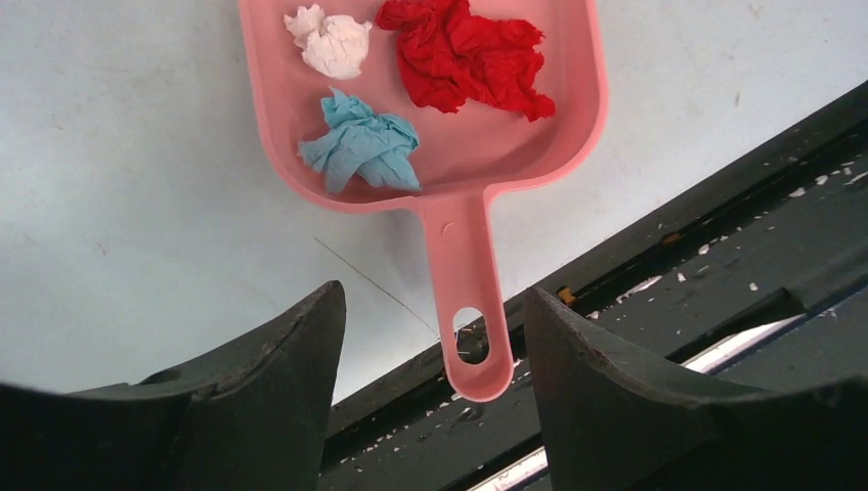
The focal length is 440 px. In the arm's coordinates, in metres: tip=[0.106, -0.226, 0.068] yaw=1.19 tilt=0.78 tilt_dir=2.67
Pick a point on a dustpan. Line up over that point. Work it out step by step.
Dustpan: at (589, 102)
Going straight down, the gripper lands at: (422, 271)
Error right in the image ≈ 0.074 m
Error up in the image ≈ 0.076 m
Image right, in the arm's axes = (cos(yaw), sin(yaw)) = (cos(1.19), sin(1.19)) = (0.372, 0.928)
Image up, in the arm's axes = (-sin(yaw), cos(yaw)) = (-0.928, 0.372)
Move = error right * image right + error up * image up = 0.074 * (0.372, 0.928) + 0.076 * (-0.928, 0.372) = (-0.043, 0.097) m
Goal = tip + move = (0.106, -0.226) + (-0.043, 0.097) = (0.063, -0.129) m
Distance to move = sqrt((-0.043)^2 + 0.097^2) = 0.106 m
Lined up before moving (within 0.02 m)? 0.106 >= 0.02, so no
